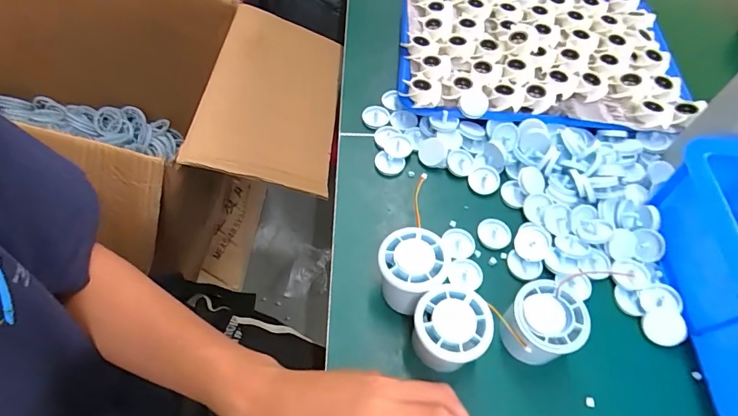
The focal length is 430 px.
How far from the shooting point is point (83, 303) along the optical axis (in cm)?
33.6

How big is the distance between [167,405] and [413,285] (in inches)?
10.99

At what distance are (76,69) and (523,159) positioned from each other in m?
0.770

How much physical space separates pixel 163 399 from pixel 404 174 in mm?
326

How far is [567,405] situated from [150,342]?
32.8 cm

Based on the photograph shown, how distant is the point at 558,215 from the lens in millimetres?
419

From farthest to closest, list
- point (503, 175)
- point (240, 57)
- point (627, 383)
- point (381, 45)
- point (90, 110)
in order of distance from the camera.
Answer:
point (90, 110)
point (381, 45)
point (240, 57)
point (503, 175)
point (627, 383)

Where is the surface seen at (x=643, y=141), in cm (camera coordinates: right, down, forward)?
(29.6, -7.2, 46.1)

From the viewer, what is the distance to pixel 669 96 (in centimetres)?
48.1

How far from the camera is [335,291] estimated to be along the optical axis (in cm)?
39.3

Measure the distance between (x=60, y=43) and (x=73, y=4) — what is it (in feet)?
0.304

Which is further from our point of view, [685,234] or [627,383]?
[685,234]

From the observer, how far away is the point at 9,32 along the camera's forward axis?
2.286 ft

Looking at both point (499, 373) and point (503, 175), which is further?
point (503, 175)

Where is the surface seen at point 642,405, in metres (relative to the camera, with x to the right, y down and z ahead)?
(0.216, 0.156, 0.337)

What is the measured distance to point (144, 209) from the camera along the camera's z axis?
0.491 meters

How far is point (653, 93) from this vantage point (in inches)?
19.00

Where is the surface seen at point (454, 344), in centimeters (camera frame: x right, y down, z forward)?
(6.2, 9.9, 31.0)

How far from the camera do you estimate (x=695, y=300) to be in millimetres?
364

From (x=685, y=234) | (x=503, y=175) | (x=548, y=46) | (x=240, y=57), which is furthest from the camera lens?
(x=240, y=57)

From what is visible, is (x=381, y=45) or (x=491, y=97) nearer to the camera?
(x=491, y=97)

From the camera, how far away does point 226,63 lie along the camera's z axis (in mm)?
673

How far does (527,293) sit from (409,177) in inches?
6.95
